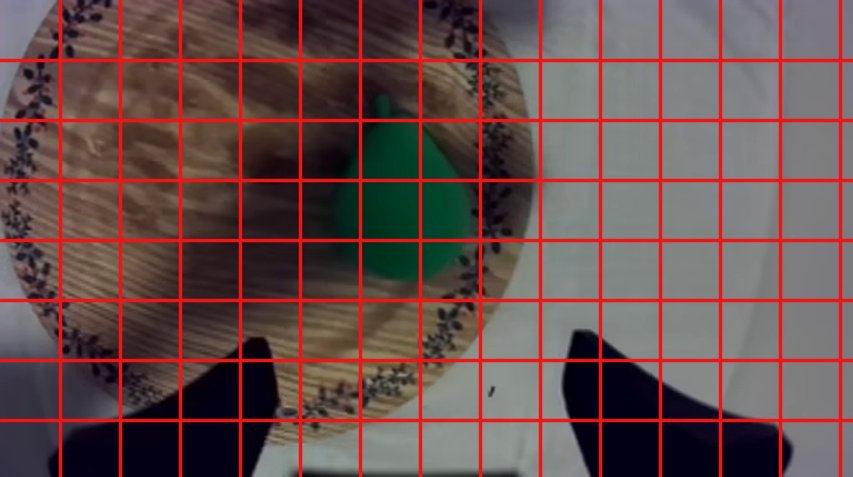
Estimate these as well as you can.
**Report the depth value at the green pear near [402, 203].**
The depth at the green pear near [402, 203] is 20.8 centimeters.

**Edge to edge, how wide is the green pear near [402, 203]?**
In reality, the green pear near [402, 203] is 6.0 centimeters wide.

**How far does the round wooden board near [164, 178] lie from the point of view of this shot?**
The round wooden board near [164, 178] appears at a camera distance of 22.5 centimeters.

